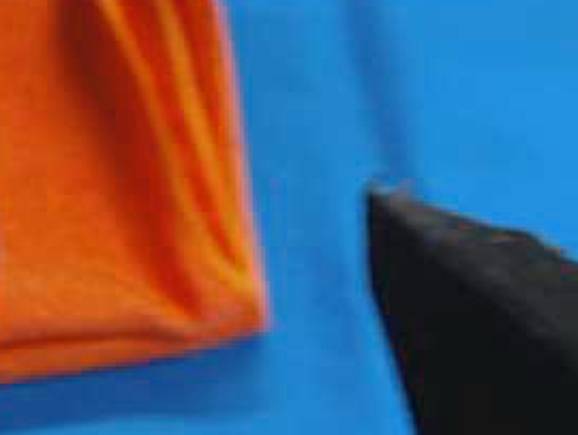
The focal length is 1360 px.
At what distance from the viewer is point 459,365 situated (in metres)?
0.126

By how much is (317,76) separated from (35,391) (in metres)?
0.141

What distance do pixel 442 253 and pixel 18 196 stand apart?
288 millimetres

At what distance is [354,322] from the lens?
0.398m

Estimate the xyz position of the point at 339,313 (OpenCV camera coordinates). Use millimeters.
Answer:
(14, 28, 400)

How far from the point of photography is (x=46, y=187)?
40.1cm

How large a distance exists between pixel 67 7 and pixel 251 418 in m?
0.146

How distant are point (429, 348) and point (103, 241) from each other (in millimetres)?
260

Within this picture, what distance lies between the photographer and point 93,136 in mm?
407

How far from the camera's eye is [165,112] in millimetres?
398

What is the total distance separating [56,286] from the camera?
377 millimetres

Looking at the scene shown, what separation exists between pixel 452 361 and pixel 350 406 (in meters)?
0.259

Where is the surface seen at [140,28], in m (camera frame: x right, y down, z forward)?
(-0.045, -0.058, 0.415)

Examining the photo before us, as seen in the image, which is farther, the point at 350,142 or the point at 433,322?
the point at 350,142

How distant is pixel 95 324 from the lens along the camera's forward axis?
1.227 ft

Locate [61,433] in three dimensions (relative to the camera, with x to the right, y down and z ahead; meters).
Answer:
(-0.063, 0.060, 0.376)

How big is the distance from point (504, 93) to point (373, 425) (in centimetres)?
12.6

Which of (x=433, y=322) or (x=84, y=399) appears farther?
(x=84, y=399)

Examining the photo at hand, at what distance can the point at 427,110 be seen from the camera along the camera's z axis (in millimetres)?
443

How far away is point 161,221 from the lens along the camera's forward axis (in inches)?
15.04
